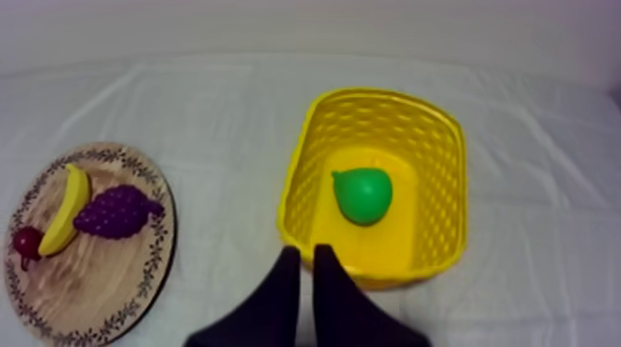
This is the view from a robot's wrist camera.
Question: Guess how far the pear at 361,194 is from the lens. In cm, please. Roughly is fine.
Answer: 39 cm from the camera.

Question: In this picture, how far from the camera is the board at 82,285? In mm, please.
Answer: About 370 mm from the camera.

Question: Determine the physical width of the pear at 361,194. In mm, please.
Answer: 63 mm wide.

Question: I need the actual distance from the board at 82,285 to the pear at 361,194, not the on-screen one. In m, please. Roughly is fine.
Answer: 0.37 m or so.

